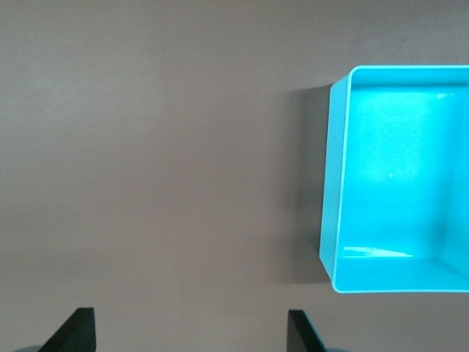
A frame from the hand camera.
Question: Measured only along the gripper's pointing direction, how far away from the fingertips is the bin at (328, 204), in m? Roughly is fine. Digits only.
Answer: 0.32

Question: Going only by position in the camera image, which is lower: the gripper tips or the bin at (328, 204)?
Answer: the gripper tips

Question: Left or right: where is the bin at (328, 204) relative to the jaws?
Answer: right

